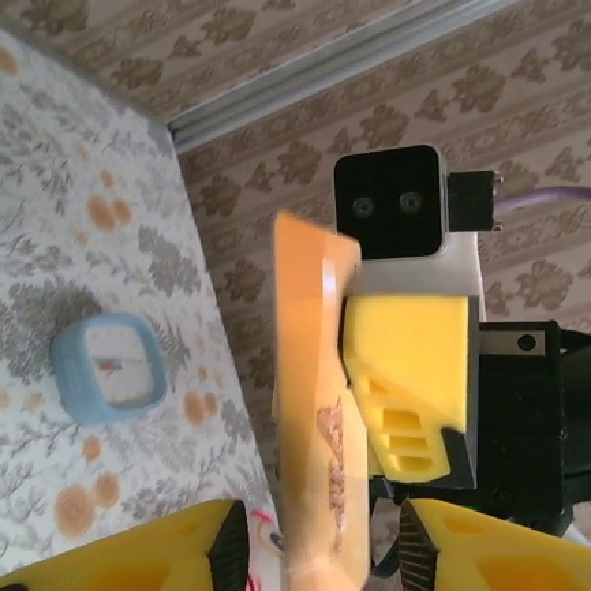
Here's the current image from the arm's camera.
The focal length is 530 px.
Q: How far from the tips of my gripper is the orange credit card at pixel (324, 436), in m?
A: 0.020 m
